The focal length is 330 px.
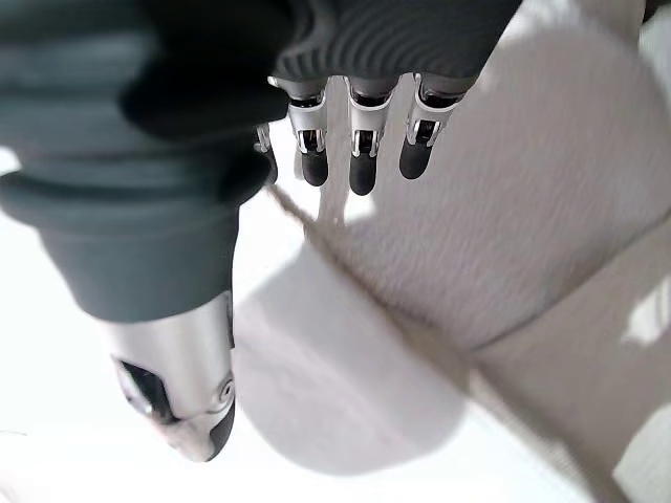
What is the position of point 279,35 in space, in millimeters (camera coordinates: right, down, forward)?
(-6, -37, 52)

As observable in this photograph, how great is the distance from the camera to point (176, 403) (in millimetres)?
73

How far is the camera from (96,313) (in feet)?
0.199

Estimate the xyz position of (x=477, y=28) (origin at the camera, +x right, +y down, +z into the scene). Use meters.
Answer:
(0.030, -0.046, 0.064)

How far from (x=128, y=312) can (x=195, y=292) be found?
0.012 metres

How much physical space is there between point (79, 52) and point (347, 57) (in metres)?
0.046

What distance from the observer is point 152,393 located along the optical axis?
7.0cm

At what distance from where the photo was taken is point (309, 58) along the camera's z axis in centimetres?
6.4

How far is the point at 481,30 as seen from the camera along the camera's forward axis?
0.213 feet

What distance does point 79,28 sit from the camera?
3.7 cm

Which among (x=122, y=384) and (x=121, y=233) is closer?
(x=121, y=233)

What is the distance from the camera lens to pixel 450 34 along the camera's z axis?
0.209ft

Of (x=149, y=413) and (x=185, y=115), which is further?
(x=149, y=413)

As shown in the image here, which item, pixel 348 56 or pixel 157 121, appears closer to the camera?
pixel 157 121

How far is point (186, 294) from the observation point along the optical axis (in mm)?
62

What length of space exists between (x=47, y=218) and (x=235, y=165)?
2.8 cm

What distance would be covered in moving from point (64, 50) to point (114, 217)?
2.1cm

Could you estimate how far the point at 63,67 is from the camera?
39 mm

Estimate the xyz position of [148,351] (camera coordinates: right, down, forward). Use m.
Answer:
(-0.034, 0.017, 0.065)

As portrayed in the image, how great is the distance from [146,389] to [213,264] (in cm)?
3.1
